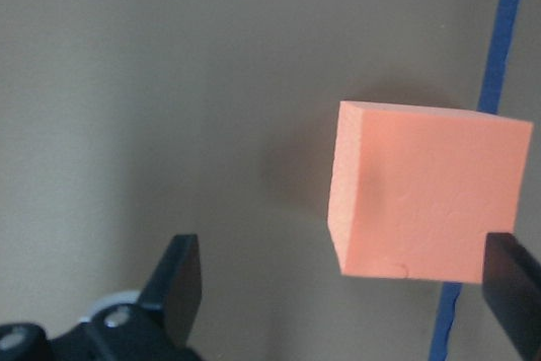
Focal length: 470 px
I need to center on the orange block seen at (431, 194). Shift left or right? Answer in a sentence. With respect to the fingers, the orange block seen at (431, 194) is located on the right.
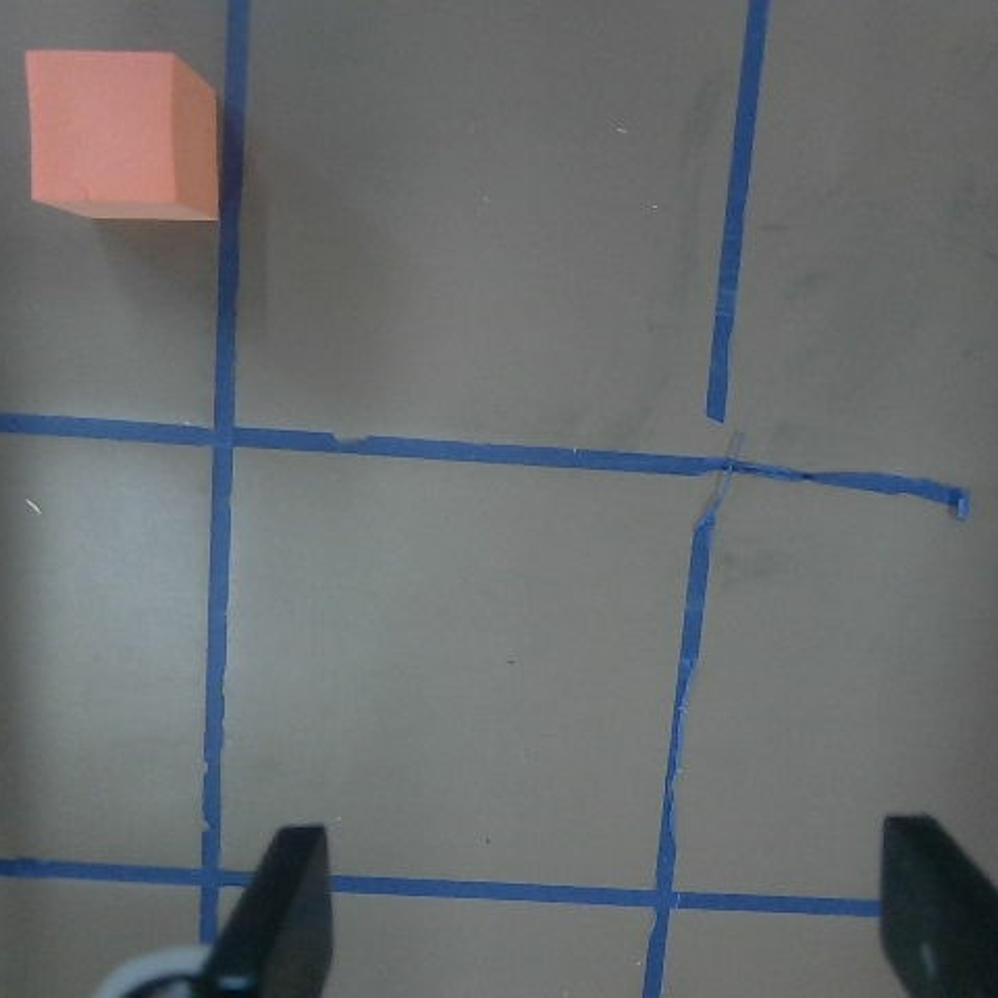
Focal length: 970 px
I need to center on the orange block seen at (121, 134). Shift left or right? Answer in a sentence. With respect to the fingers, the orange block seen at (121, 134) is located on the left.
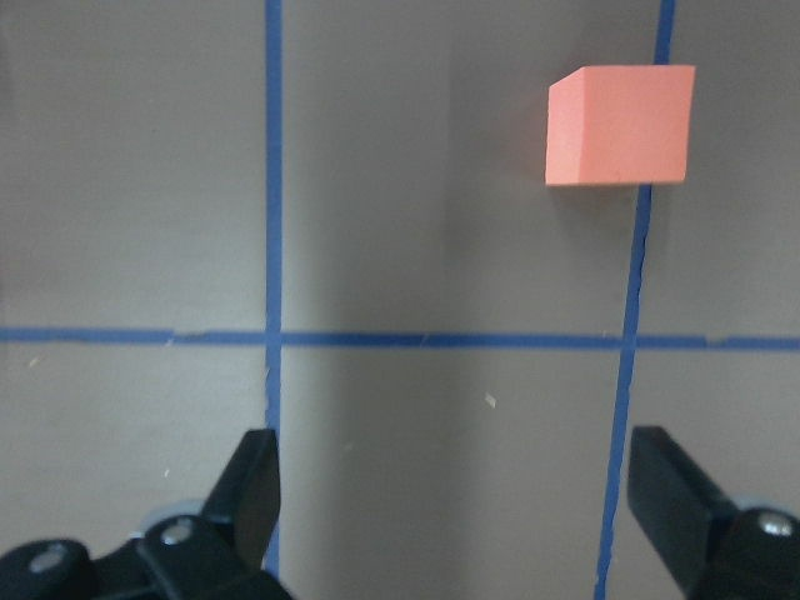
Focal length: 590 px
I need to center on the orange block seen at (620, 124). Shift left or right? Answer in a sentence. With respect to the fingers, the orange block seen at (620, 124) is located on the right.
